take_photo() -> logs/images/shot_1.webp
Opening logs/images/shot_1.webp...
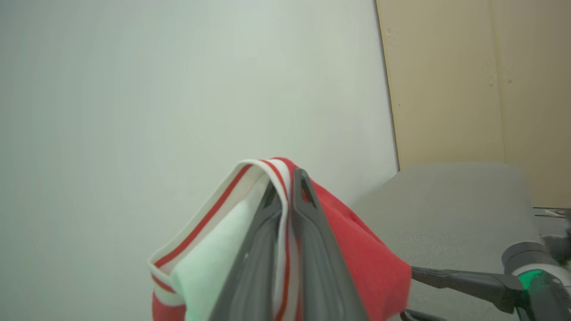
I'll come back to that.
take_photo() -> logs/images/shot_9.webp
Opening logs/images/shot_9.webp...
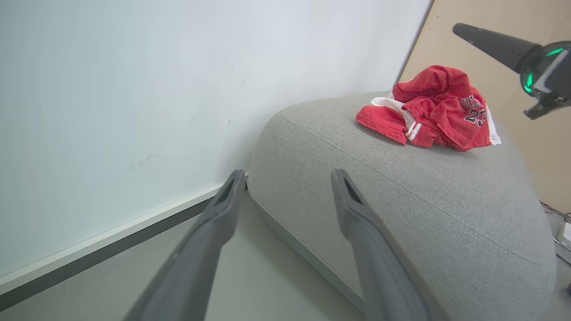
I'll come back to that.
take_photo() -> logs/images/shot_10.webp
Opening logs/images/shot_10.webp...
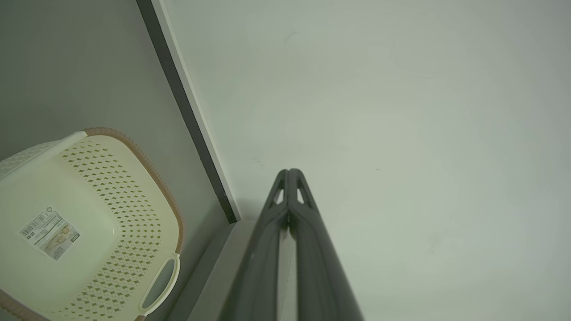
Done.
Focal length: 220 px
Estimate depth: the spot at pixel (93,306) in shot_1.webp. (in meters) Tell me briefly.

0.355 m from the camera.

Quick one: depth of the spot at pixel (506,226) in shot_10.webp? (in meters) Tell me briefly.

Estimated at 0.469 m.

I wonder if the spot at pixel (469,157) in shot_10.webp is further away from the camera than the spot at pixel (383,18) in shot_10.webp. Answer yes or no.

Yes

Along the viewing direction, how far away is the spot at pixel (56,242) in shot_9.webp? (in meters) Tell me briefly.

Looks like 0.342 m.

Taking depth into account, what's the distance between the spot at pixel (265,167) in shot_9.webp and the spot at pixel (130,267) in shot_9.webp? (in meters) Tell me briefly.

I get 0.332 m.

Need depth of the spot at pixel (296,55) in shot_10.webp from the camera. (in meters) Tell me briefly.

Roughly 0.390 m from the viewpoint.

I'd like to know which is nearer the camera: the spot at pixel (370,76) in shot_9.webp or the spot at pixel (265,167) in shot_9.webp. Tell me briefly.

It's the spot at pixel (265,167) in shot_9.webp.

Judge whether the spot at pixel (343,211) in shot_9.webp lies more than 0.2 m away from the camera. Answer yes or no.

No

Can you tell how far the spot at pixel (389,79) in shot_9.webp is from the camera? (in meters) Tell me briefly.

About 1.101 m from the camera.

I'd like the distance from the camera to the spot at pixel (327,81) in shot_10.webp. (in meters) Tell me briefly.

Close to 0.400 m.

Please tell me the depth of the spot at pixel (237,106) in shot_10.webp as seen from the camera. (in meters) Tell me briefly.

0.481 m.

